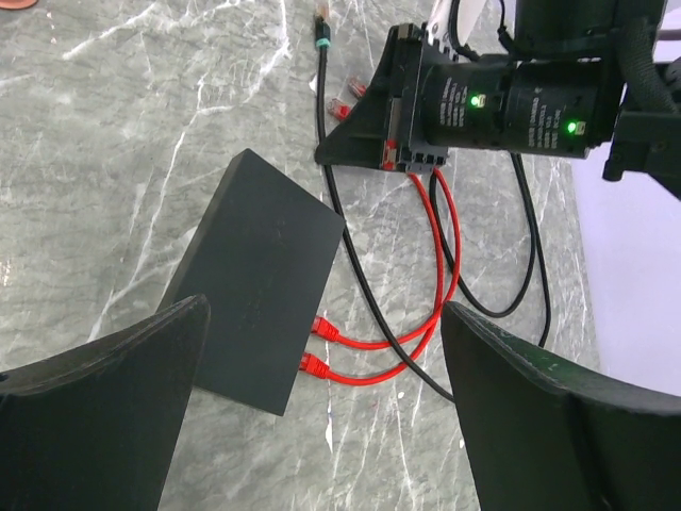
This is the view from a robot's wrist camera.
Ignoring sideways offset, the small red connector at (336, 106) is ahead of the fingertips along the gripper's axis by 277 mm.
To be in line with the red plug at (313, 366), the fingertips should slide 14 mm to the left.
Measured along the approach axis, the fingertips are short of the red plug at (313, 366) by 53 mm.
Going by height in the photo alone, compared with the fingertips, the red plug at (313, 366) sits lower.
